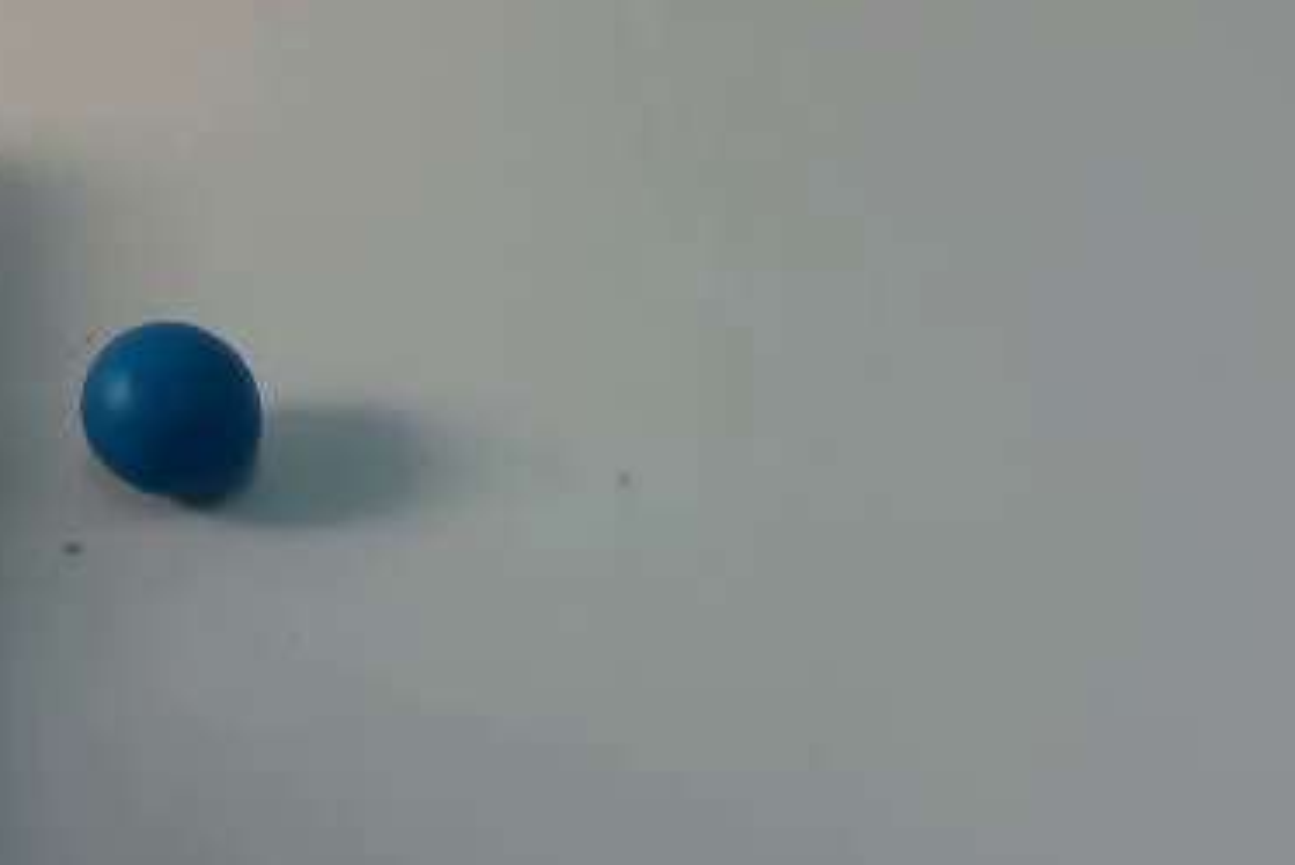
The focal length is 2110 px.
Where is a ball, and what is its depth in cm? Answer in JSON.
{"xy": [171, 404], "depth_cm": 49.0}
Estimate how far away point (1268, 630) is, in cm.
47.5
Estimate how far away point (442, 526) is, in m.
0.512
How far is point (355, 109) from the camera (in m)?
0.626
